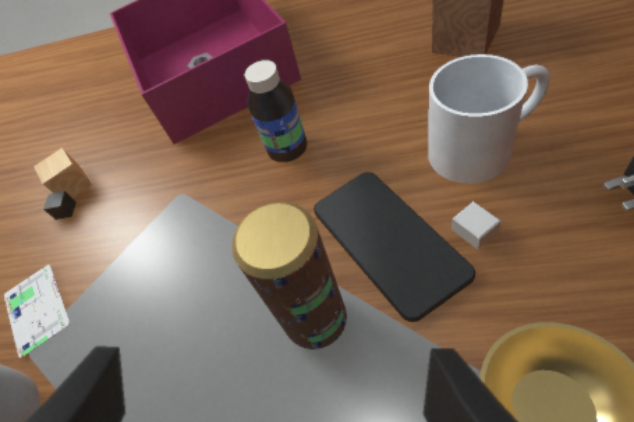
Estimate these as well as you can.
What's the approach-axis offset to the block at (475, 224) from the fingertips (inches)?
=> 9.9 in
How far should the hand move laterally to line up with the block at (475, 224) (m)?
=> right by 0.161 m
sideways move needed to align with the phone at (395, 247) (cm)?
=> right by 10.0 cm
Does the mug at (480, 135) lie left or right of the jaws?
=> right
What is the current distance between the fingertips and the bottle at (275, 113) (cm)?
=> 34.5 cm
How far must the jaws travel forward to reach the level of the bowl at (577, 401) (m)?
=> 0.150 m
